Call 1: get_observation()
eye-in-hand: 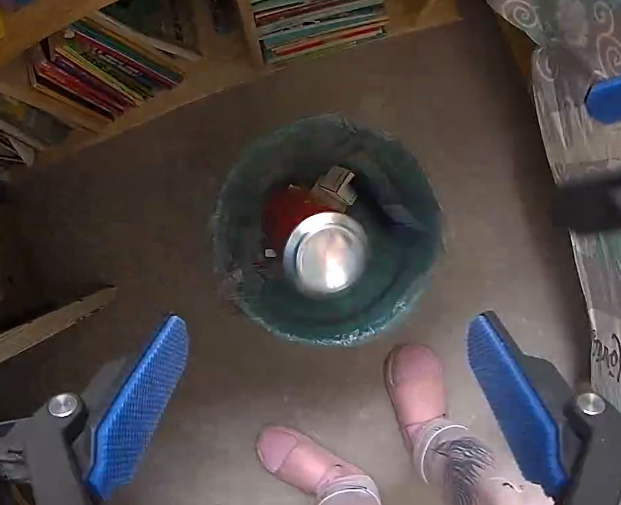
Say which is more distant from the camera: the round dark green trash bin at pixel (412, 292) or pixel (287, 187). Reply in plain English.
Of the round dark green trash bin at pixel (412, 292) and pixel (287, 187), the more distant from the viewpoint is pixel (287, 187).
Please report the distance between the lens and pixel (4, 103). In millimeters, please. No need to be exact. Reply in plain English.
The camera is separated from pixel (4, 103) by 414 millimetres.
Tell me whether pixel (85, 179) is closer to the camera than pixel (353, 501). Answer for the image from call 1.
no
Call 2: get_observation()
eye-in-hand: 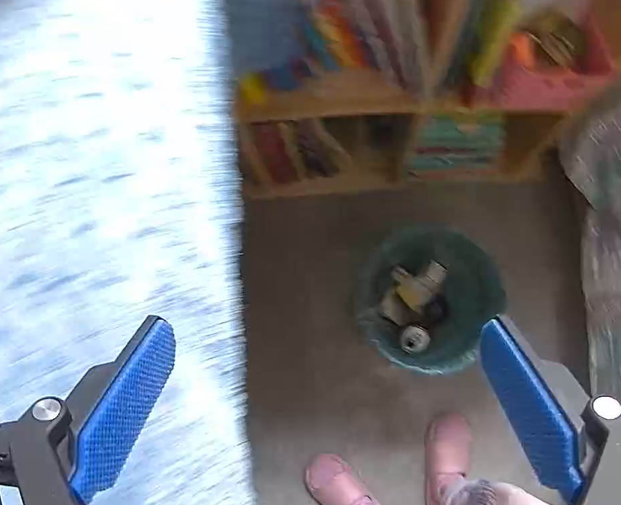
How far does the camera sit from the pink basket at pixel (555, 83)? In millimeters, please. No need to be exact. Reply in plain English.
The estimated depth of the pink basket at pixel (555, 83) from the camera is 473 millimetres.
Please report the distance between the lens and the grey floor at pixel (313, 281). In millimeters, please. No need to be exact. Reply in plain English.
From the look of it, the grey floor at pixel (313, 281) is 921 millimetres from the camera.
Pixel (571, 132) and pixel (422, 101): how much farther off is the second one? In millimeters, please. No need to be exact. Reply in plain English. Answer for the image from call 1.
Along the optical axis, pixel (422, 101) is offset behind pixel (571, 132) by 214 millimetres.
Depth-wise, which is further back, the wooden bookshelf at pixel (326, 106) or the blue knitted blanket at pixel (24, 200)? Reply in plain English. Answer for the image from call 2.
As for the wooden bookshelf at pixel (326, 106) and the blue knitted blanket at pixel (24, 200), the farther away is the wooden bookshelf.
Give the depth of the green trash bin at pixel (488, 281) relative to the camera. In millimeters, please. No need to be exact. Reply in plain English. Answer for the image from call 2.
Relative to the camera, the green trash bin at pixel (488, 281) sits at a depth of 657 millimetres.
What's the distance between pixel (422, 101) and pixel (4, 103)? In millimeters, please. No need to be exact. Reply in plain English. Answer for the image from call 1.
The estimated distance from pixel (4, 103) to pixel (422, 101) is 672 millimetres.
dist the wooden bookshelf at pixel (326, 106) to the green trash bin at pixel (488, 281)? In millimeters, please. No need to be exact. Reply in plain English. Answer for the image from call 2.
Measured in 3D, the distance from the wooden bookshelf at pixel (326, 106) to the green trash bin at pixel (488, 281) is 392 millimetres.
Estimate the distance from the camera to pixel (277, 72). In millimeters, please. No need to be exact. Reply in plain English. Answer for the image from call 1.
From the look of it, pixel (277, 72) is 668 millimetres from the camera.
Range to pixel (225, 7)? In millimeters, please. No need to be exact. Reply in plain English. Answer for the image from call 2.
Pixel (225, 7) sits 292 millimetres from the camera.
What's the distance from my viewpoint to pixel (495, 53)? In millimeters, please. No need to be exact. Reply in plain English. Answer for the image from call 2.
Pixel (495, 53) appears at a camera distance of 438 millimetres.
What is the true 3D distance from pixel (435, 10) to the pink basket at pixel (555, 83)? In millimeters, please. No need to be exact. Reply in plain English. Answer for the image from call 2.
The actual distance between pixel (435, 10) and the pink basket at pixel (555, 83) is close to 215 millimetres.
